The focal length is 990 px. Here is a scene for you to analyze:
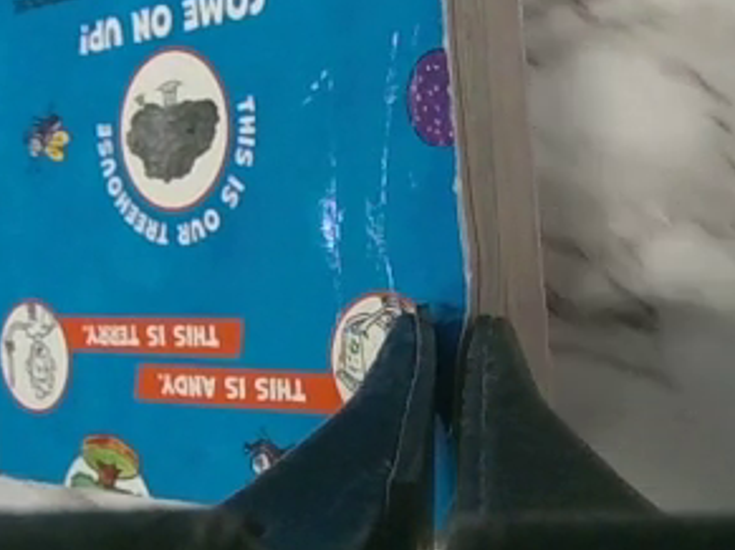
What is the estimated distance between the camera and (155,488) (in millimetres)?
195

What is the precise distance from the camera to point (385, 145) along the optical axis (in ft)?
0.51

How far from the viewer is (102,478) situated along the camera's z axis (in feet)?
0.67

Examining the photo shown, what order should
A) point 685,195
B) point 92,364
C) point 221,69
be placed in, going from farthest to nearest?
point 92,364 > point 221,69 > point 685,195

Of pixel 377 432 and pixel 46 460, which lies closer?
pixel 377 432

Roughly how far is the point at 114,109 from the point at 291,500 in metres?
0.13

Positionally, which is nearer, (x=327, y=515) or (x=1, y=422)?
(x=327, y=515)

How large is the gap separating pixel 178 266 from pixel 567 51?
0.264 ft

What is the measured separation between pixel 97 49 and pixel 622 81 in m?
0.10

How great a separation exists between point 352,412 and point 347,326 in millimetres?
55

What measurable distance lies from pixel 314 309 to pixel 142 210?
4.5 cm

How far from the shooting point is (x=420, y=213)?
0.496ft

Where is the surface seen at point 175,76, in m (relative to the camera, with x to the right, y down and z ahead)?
(-0.034, -0.036, 0.184)

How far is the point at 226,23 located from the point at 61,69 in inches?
1.84

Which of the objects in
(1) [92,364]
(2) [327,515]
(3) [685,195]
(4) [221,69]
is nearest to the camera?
(2) [327,515]

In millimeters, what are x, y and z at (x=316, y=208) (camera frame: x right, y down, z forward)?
(-8, -11, 164)

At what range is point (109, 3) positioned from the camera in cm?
19.3

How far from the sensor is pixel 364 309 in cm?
16.0

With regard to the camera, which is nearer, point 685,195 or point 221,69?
point 685,195

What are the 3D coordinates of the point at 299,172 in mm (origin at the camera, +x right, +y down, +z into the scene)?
(-11, -17, 166)

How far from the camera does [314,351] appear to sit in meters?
0.17

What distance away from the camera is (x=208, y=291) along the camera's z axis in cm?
18.2

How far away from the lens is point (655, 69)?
5.83 inches
